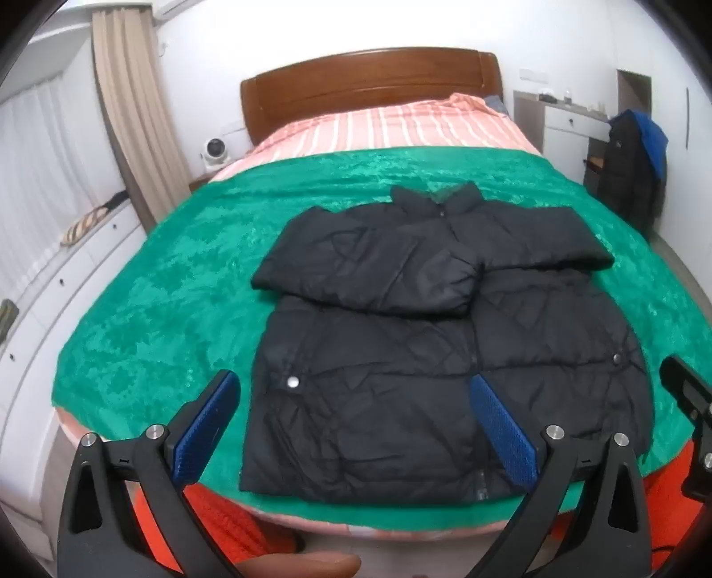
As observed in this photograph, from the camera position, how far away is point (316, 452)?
0.223 m

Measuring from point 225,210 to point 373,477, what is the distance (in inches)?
33.26

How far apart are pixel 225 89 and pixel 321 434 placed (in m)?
2.522

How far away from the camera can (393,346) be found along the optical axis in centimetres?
28.4

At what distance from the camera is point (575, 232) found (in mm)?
357

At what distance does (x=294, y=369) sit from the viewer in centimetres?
29.3

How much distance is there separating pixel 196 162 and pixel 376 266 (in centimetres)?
267.0

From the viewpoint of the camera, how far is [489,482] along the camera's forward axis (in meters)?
0.181

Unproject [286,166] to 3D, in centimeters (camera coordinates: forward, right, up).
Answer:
(105.3, -29.2, 52.1)

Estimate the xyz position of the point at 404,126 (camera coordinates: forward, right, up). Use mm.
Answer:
(1384, 286, 953)

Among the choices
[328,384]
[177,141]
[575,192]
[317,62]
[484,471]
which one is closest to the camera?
[484,471]

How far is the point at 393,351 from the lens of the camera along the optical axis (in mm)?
280

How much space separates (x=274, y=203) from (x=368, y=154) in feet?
1.696

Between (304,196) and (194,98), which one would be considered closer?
(304,196)

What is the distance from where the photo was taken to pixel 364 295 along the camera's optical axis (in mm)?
340

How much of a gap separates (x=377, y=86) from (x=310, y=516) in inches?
83.77

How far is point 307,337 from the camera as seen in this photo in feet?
1.063

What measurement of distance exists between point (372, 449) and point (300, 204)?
0.650 meters

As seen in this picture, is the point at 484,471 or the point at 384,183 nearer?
the point at 484,471

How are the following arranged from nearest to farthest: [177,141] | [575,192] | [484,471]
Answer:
1. [484,471]
2. [575,192]
3. [177,141]

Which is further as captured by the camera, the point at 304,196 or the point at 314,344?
the point at 304,196

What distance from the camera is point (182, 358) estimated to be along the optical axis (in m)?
0.371

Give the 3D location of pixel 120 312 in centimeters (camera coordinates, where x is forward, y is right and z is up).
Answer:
(48.6, -58.0, -5.4)
